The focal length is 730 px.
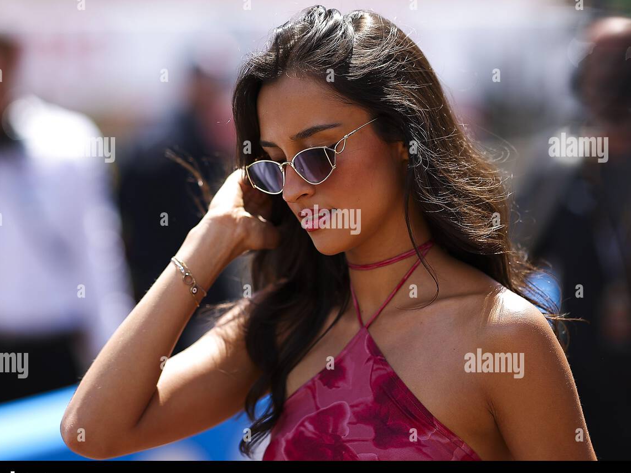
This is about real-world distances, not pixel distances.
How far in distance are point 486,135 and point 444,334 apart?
3689 mm

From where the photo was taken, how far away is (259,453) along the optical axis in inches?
101

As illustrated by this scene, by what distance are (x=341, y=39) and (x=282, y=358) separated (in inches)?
37.1

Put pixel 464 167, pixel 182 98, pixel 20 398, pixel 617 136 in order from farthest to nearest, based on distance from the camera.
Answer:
pixel 182 98
pixel 20 398
pixel 617 136
pixel 464 167

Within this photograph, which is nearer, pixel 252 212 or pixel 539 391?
pixel 539 391

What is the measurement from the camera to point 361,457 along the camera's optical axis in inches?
73.2

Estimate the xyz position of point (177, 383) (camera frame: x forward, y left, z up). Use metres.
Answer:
(2.13, 0.40, -0.43)

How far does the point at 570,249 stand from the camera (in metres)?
3.43

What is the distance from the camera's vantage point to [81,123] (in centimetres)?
448

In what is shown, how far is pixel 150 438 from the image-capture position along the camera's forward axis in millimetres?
2076

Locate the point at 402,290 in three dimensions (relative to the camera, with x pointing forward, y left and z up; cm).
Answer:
(206, -25, -15)

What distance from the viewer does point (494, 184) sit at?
216 cm

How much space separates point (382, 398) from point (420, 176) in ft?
1.98

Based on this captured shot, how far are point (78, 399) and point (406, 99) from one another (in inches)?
48.3

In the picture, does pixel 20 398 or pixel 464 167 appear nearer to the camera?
pixel 464 167

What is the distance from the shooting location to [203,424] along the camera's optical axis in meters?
2.19

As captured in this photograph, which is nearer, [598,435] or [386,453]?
[386,453]

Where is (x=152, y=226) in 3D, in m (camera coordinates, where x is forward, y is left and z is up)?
(4.35, 0.97, 0.06)

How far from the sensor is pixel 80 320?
4086 millimetres

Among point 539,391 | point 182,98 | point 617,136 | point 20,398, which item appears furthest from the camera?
point 182,98

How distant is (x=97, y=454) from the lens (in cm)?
203

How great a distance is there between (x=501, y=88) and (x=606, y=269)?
6.58ft

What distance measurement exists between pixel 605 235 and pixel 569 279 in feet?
0.85
